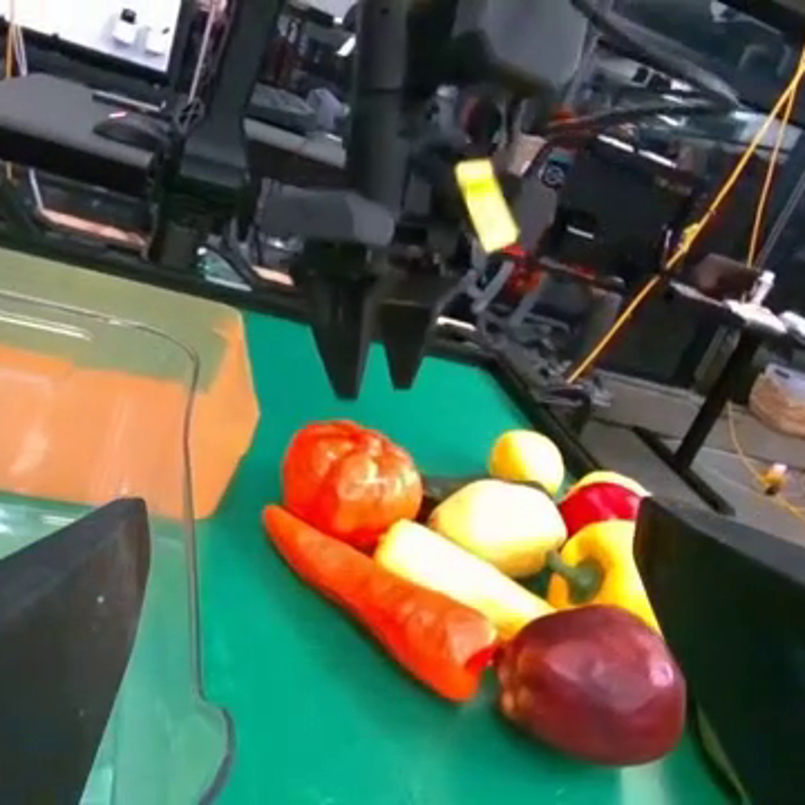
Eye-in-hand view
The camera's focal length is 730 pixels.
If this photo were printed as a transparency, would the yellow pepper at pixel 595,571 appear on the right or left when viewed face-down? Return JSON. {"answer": "left"}
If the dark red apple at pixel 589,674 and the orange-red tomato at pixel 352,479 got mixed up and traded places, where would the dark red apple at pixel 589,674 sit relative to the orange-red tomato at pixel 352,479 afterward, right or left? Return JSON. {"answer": "left"}
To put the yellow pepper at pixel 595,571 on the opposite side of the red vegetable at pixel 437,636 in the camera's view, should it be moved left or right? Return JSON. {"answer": "left"}
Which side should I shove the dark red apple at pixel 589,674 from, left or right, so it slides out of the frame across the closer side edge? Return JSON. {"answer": "left"}
